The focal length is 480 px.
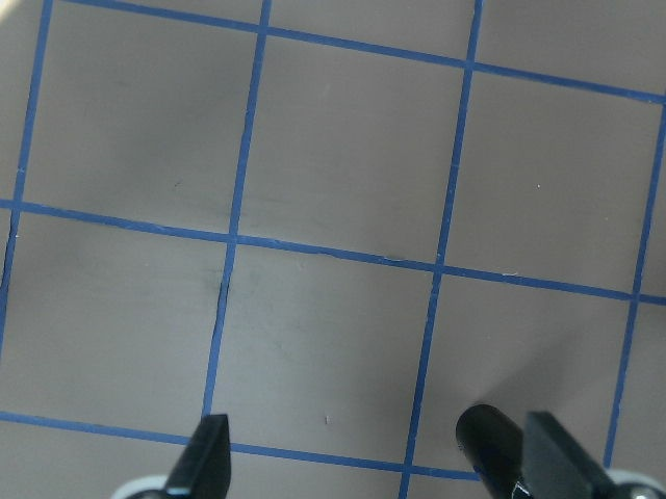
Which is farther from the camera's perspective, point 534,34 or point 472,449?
point 534,34

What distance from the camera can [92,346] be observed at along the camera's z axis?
0.544 m

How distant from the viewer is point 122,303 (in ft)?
1.785

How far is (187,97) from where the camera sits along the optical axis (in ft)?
1.780

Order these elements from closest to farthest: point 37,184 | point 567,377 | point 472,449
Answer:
point 472,449 → point 37,184 → point 567,377

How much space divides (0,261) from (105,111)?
205mm

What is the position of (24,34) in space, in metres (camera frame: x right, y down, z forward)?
(-0.348, -0.238, 0.532)

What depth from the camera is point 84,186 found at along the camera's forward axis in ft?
1.770

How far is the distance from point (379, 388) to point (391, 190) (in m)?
0.230

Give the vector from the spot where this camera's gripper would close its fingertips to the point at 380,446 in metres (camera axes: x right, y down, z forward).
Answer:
(0.038, 0.173, 0.402)

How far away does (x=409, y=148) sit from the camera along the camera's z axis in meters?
0.556

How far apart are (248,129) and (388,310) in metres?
0.263

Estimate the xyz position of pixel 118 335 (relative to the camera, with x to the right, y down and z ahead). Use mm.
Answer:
(-248, 98, 545)

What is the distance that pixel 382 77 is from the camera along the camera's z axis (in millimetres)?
553

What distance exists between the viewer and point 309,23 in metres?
0.547

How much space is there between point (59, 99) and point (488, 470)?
0.597 m

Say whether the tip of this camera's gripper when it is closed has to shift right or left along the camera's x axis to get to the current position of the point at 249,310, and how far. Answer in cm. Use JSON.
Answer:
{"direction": "left", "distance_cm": 11.3}

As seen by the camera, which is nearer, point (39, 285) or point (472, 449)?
point (472, 449)

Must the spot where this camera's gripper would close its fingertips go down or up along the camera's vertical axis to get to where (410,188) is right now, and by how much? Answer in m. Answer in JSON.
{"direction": "up", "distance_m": 0.128}

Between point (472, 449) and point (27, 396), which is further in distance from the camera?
point (27, 396)

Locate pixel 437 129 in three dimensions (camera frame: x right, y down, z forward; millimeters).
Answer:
(116, -138, 557)

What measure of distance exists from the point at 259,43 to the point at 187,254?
253 mm

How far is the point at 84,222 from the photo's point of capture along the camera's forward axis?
54.0cm

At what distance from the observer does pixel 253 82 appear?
546 mm

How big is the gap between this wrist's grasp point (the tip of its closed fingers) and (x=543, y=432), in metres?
0.054

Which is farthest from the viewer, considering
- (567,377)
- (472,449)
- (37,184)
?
(567,377)

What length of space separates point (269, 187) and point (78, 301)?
9.85 inches
